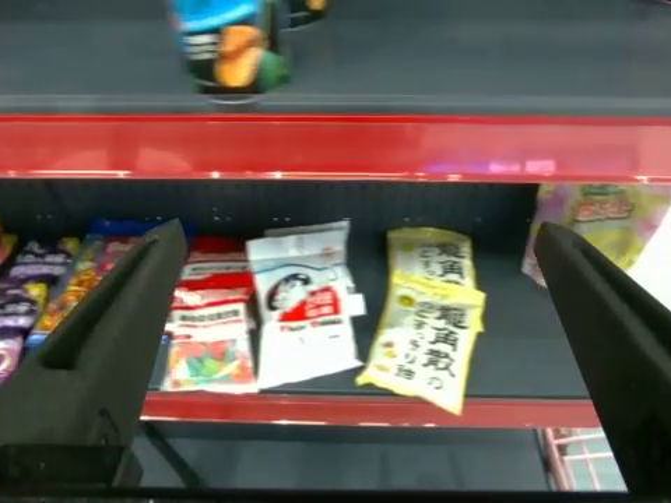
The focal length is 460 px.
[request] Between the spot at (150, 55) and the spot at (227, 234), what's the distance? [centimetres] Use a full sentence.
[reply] Going straight from the spot at (150, 55) to the spot at (227, 234) covers 46 centimetres.
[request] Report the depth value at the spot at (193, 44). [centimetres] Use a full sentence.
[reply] The spot at (193, 44) sits 26 centimetres from the camera.
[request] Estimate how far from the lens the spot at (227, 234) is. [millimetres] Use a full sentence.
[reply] The spot at (227, 234) appears at a camera distance of 782 millimetres.
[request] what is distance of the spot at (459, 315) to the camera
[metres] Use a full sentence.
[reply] The spot at (459, 315) is at a depth of 0.65 metres.
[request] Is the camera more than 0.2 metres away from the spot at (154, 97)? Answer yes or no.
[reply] yes
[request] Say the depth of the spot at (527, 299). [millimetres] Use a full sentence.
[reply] From the viewpoint of this photo, the spot at (527, 299) is 700 millimetres away.
